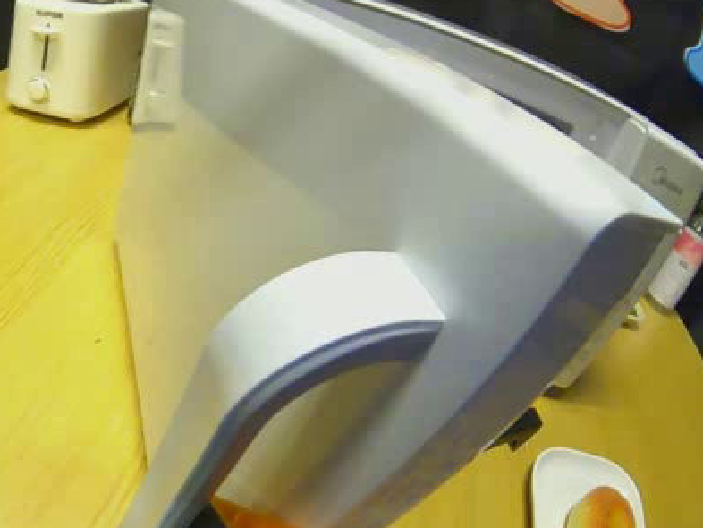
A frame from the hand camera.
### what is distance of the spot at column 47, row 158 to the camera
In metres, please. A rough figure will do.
0.53

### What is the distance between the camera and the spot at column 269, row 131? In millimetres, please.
174

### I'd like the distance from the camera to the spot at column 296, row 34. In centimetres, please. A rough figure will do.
15

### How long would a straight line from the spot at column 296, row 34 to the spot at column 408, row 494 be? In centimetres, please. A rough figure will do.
14

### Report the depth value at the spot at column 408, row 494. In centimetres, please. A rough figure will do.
13

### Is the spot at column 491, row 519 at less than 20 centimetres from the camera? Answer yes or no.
No.

